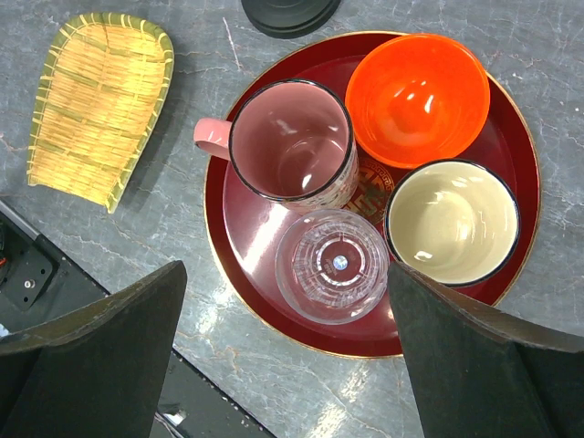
After going 7.5 cm forward, am I still short of the cream cup at (451,213)? Write 1 for yes and 0 for no. 1
For the pink mug at (288,143), what's the left/right correction for the gripper? 0.2 cm to the right, approximately.
With respect to the gripper, is the cream cup at (451,213) located on the left or on the right? My answer: right.
Depth of the orange bowl at (418,96) from the viewer? Maybe 30.8 cm.
Give the lateral move that would center the gripper on the orange bowl at (418,96). Roughly 11.4 cm to the right.
How far off are the gripper fingertips from the round red tray at (246,225)? Distance is 22.3 cm.
How far ahead, along the approach direction, is the pink mug at (288,143) from the gripper fingers? 19.0 cm more.
